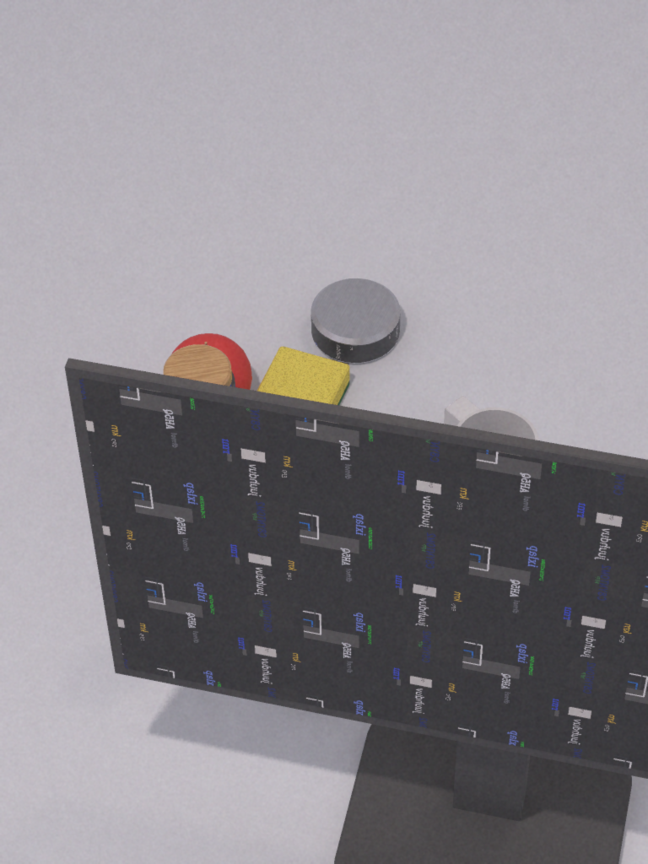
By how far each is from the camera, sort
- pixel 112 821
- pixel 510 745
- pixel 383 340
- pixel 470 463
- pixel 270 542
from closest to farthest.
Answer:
pixel 470 463 < pixel 270 542 < pixel 510 745 < pixel 112 821 < pixel 383 340

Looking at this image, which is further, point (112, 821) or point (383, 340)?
point (383, 340)

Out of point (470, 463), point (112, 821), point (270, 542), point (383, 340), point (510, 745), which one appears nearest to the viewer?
point (470, 463)

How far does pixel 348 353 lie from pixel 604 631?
0.615 meters

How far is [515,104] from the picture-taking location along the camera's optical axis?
2.263 meters

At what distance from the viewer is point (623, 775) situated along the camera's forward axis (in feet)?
5.731

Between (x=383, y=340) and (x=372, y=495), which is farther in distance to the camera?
(x=383, y=340)

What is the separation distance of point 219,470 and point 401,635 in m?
0.201

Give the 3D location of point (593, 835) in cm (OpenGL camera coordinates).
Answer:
(21.5, -32.2, -171.3)

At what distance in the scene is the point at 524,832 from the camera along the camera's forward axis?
5.630ft

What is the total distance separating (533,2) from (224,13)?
0.341 m

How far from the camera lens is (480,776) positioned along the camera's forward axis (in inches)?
66.23

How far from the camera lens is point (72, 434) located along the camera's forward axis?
6.533 feet

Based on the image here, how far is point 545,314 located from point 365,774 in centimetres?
54.1

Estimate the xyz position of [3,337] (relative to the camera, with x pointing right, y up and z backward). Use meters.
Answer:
(-0.308, 0.091, -2.067)

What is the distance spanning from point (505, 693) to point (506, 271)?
65.3 centimetres

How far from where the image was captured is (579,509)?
137.4cm

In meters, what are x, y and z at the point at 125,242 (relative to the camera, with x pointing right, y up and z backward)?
(-0.198, 0.189, -2.144)

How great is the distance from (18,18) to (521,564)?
1.170 meters

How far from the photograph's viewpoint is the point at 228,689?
165.2 cm

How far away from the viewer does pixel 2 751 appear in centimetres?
178.1

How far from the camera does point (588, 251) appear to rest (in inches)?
83.76
